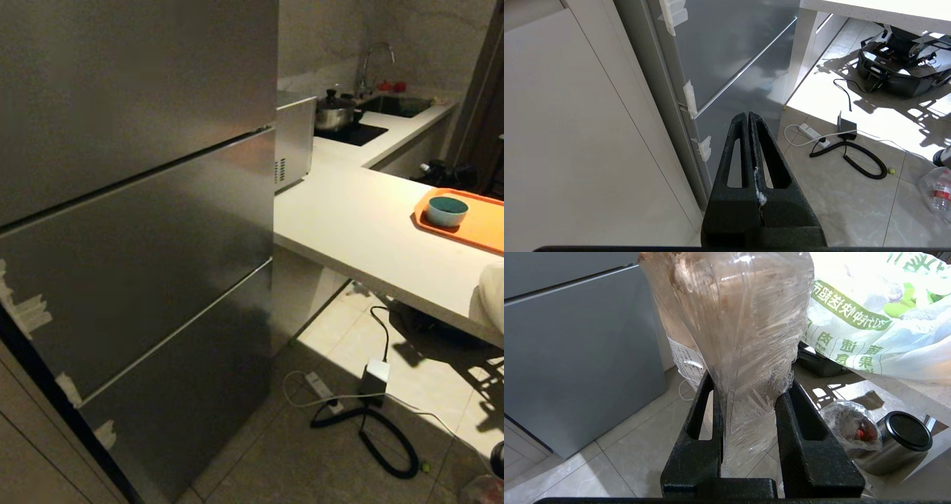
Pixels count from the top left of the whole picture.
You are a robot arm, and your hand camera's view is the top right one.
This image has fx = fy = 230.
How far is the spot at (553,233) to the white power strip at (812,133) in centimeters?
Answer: 132.5 centimetres
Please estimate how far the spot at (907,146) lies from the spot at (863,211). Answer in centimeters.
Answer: 53.5 centimetres
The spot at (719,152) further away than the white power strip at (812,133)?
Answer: no
